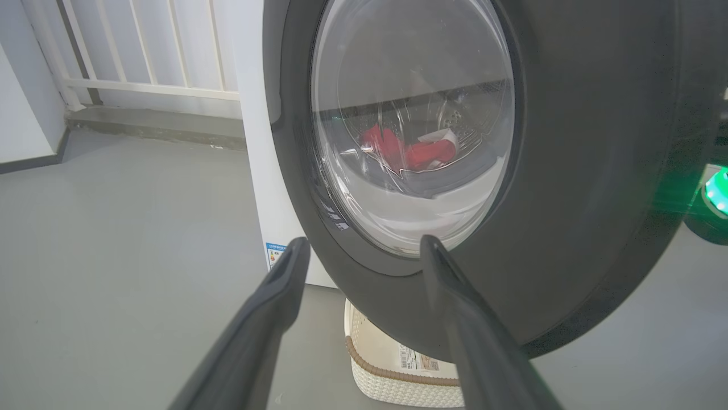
Input: depth check: the spot at (84, 213) beyond the spot at (259, 126)? Write 1 for yes and 0 for no.
Output: 1
Input: How far into the scene is the spot at (202, 172), counting from the camera?
Output: 114.8 cm.
Input: Going by depth from the camera, is the spot at (174, 333) the nearer one relative to the spot at (193, 287)? Write 1 for yes and 0 for no.
Output: 1
Input: depth check: the spot at (658, 293) vs the spot at (214, 128), which is farther
Output: The spot at (214, 128).
Input: The spot at (174, 333) and the spot at (259, 126): distance?
Output: 49.7 cm.
Input: What is the distance between the spot at (193, 287) and the spot at (214, 128), measured point to point?
Output: 83.1 cm.
Input: Could you tell me how far apart the spot at (658, 293) and the spot at (84, 213) really are?
Output: 179.0 cm.
